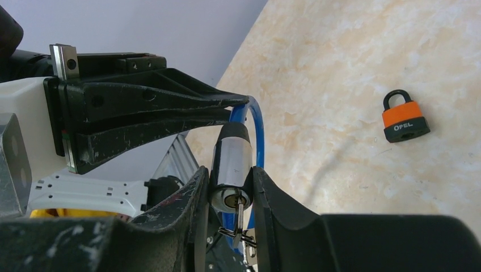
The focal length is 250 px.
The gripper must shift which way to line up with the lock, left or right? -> Right.
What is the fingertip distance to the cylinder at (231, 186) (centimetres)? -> 2.7 centimeters.
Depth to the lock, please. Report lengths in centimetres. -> 29.7 centimeters.
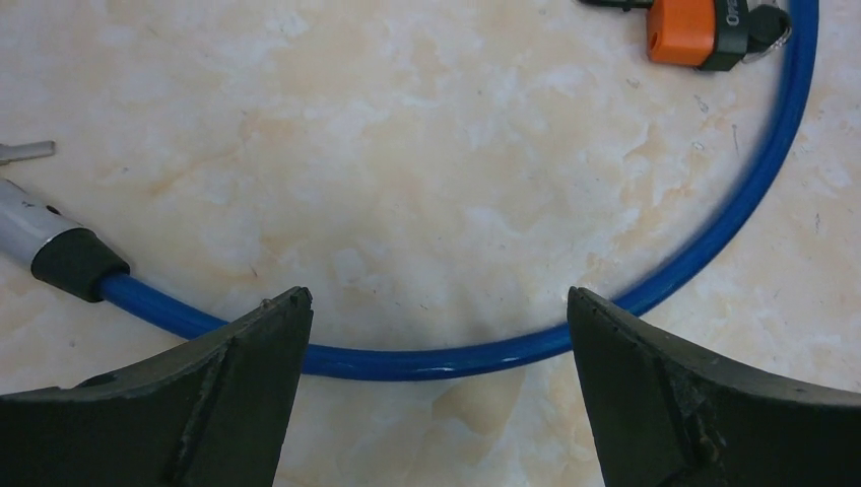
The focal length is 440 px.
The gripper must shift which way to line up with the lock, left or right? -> Right.
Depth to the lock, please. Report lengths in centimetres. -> 21.6 centimeters.
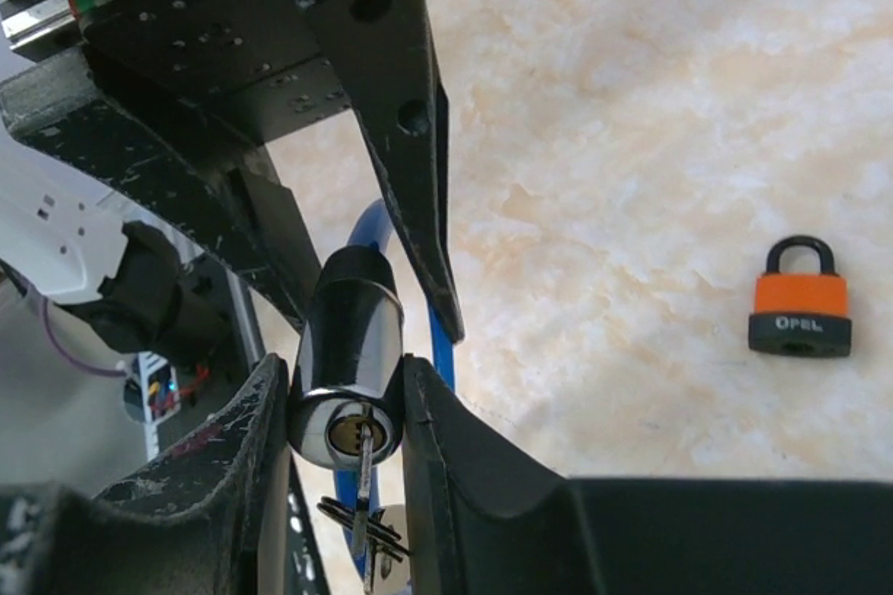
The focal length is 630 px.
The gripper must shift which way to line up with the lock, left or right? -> Right.
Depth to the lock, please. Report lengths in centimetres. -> 32.6 centimeters.
